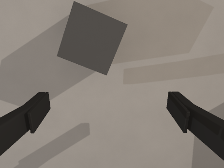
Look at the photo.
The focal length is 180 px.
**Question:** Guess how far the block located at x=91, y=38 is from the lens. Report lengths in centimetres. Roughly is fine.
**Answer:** 15 cm

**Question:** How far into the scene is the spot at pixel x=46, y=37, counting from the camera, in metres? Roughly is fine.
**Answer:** 0.19 m

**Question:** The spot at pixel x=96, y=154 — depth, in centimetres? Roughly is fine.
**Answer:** 23 cm

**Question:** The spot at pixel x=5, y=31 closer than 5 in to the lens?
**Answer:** No

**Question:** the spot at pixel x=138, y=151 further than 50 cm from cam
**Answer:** No

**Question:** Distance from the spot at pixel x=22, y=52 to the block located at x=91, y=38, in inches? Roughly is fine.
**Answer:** 3 in

